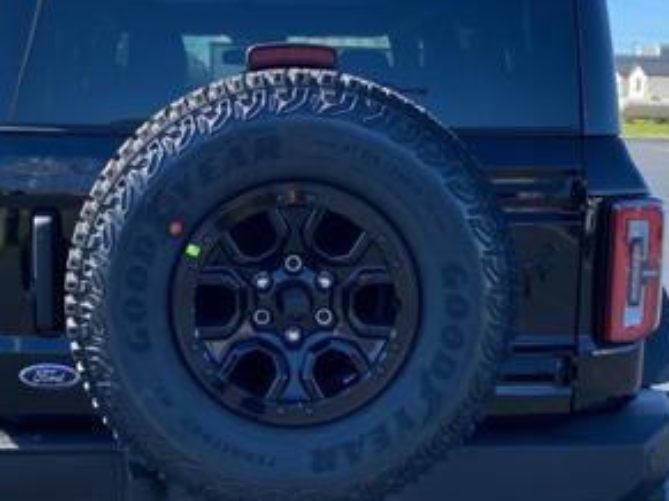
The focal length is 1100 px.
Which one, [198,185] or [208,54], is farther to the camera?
[208,54]

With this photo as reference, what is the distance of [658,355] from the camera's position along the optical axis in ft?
10.1

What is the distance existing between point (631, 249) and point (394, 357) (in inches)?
28.7

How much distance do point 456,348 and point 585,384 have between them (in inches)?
22.7

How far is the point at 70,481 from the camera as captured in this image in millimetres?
2402

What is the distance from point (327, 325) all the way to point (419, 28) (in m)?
0.99

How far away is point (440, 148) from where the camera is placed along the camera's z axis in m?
2.34

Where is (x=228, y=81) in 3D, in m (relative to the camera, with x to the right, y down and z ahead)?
(-0.23, -0.36, 2.35)

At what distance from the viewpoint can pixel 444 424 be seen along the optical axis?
230cm

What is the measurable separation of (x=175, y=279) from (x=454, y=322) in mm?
584

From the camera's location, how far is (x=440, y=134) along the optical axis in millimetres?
2351

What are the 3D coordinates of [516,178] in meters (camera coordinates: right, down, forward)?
(0.43, -0.17, 2.68)

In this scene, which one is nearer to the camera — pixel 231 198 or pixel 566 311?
pixel 231 198

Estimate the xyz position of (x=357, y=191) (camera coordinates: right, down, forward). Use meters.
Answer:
(0.05, -0.12, 2.29)

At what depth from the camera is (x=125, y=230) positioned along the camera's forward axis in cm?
223

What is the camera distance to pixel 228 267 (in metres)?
2.31

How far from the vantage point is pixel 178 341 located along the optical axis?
2262 millimetres

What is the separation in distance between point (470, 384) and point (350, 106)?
2.07 ft

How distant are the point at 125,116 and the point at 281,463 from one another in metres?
0.99

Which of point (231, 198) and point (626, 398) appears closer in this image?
point (231, 198)

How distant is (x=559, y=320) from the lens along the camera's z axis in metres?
2.69
